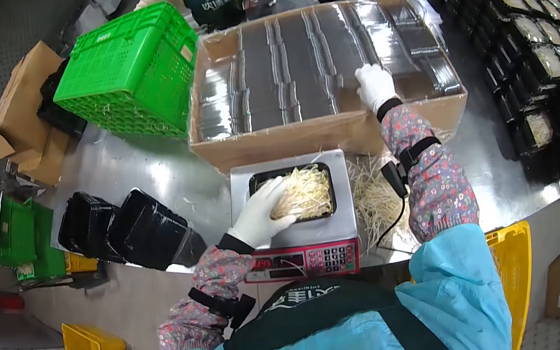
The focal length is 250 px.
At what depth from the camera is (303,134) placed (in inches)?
22.16

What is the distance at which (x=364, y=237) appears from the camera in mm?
633

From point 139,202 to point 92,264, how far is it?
4.967 ft

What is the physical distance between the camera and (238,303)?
416mm

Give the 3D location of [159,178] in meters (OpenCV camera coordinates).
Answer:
(-0.427, 0.018, 0.820)

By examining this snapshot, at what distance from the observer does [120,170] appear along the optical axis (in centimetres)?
88.1

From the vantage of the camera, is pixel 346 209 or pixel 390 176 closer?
pixel 390 176

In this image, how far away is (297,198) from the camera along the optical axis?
51.7 cm

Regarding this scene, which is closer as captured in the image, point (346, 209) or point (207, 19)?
point (346, 209)

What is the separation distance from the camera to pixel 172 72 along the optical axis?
680 millimetres

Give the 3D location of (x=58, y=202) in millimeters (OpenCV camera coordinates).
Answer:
(-1142, 181, 916)

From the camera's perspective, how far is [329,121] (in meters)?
0.542

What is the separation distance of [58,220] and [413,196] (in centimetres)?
140.5

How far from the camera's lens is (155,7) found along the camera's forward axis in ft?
1.807

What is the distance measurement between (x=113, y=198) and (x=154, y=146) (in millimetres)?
271

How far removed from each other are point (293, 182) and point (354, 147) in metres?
0.225

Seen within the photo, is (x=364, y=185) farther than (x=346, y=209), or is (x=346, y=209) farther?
(x=364, y=185)

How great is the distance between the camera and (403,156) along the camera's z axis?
38.8 cm

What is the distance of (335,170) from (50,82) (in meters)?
1.424

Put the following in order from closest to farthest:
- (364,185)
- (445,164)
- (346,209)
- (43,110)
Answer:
(445,164) < (346,209) < (364,185) < (43,110)

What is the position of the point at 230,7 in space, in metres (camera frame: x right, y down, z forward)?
(-0.194, -0.714, 0.876)

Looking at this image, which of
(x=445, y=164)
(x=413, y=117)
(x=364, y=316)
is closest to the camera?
(x=364, y=316)

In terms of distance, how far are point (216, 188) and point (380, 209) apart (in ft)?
1.618
